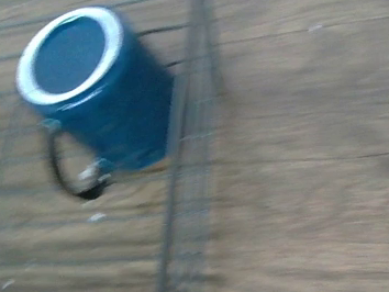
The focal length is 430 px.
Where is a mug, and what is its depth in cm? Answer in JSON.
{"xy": [103, 92], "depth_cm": 25.6}
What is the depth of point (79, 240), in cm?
33.8
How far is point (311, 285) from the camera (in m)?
0.278
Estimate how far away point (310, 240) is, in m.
0.291
